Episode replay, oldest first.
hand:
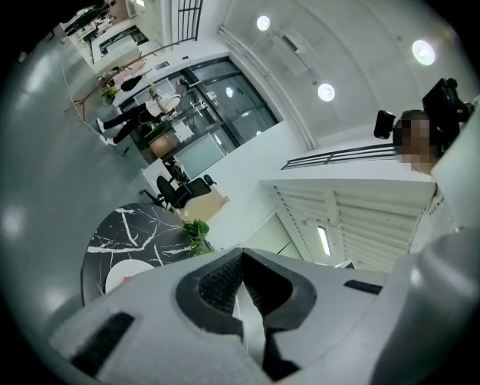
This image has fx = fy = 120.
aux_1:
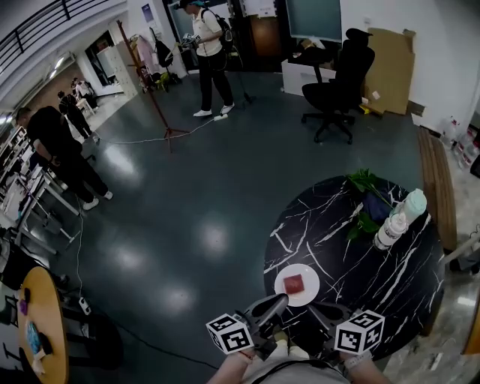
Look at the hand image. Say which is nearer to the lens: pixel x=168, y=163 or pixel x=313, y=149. pixel x=168, y=163
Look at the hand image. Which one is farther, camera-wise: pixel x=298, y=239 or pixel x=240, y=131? pixel x=298, y=239
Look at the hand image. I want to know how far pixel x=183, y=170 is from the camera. 2.9 m
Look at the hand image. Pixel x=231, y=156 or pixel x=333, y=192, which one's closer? pixel x=333, y=192
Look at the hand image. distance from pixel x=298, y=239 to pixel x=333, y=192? 3.3 m
